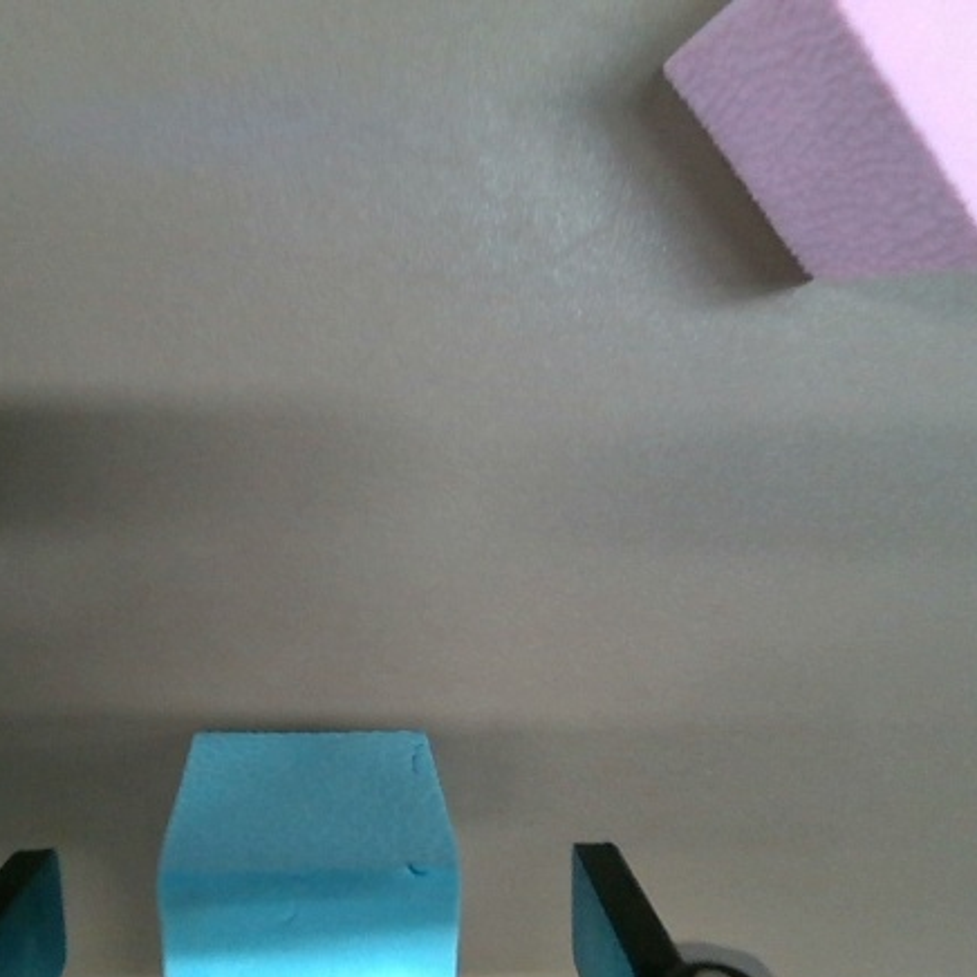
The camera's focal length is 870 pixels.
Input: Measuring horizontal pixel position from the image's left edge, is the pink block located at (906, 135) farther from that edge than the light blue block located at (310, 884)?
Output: Yes
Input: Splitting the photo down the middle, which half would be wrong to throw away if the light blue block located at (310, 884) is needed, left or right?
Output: Left
